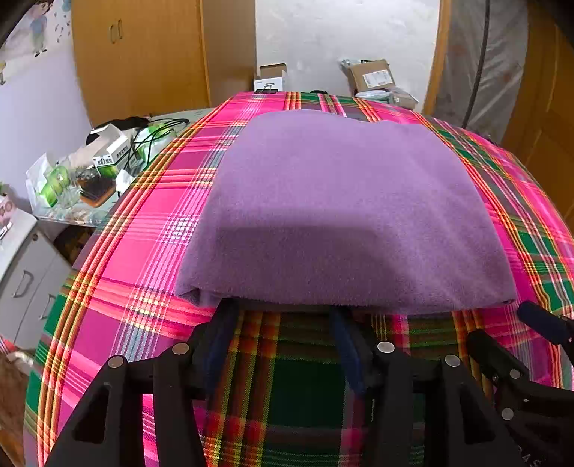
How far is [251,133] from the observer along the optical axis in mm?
196

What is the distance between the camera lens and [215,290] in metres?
0.109

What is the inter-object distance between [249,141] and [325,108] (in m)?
0.268

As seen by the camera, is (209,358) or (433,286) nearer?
(209,358)

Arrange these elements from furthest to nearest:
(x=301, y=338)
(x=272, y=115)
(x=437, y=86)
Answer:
(x=437, y=86)
(x=272, y=115)
(x=301, y=338)

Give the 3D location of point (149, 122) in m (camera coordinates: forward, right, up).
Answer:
(0.617, -0.466, 0.380)

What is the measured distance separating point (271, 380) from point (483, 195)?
0.311 metres

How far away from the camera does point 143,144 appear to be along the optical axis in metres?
0.460

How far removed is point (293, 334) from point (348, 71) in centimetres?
123.8

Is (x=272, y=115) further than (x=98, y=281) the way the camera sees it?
Yes

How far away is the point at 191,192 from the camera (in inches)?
8.03

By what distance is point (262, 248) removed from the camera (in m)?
0.113

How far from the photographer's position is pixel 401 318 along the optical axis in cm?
12.6

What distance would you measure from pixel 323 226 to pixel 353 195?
0.105 feet

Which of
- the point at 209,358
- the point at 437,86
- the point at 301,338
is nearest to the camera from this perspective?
the point at 209,358

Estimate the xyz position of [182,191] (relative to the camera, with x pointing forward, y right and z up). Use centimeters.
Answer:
(20.6, -10.2, 4.1)

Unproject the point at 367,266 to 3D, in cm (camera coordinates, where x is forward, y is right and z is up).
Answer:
(10.6, 3.9, -1.6)

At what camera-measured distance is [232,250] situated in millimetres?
115

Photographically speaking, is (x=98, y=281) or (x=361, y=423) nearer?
(x=361, y=423)

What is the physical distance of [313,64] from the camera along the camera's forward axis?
38.98 inches

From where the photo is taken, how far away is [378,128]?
0.686 ft

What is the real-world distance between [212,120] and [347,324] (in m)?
0.360

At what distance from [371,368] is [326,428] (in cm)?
5.5
